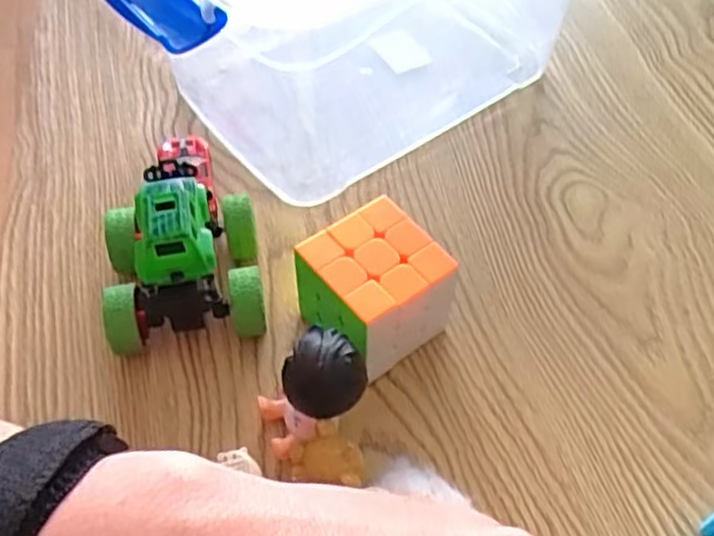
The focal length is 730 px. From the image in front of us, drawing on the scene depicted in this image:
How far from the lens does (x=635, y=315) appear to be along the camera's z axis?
1.281 feet

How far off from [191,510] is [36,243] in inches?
11.00

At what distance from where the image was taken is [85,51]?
0.510 metres

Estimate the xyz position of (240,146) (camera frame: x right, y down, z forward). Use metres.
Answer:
(-0.071, -0.075, 0.450)

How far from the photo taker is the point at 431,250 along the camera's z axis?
13.47 inches

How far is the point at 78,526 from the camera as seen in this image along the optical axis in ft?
0.573

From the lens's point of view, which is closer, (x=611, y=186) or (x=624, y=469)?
(x=624, y=469)

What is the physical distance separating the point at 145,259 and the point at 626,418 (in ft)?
0.785

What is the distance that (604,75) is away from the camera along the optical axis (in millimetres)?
508

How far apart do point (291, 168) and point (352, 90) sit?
7.6 centimetres

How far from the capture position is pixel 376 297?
12.86 inches

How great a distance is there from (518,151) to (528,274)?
0.097 m

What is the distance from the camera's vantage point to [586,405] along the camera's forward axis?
14.11 inches

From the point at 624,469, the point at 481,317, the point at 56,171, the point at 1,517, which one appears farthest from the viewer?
the point at 56,171

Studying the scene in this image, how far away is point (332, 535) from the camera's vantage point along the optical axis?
0.614 feet

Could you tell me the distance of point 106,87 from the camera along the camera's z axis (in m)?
0.486

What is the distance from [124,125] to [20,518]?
1.114 ft

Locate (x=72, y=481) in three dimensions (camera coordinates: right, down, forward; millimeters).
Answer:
(-71, 54, 184)

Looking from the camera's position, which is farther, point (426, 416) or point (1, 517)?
point (426, 416)

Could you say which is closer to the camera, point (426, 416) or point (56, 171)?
point (426, 416)

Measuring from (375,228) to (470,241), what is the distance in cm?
9.4

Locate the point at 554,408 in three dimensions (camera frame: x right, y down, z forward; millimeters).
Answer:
(96, 69, 357)

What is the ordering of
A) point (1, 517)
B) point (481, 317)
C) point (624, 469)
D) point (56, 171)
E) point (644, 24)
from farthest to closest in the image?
point (644, 24) → point (56, 171) → point (481, 317) → point (624, 469) → point (1, 517)
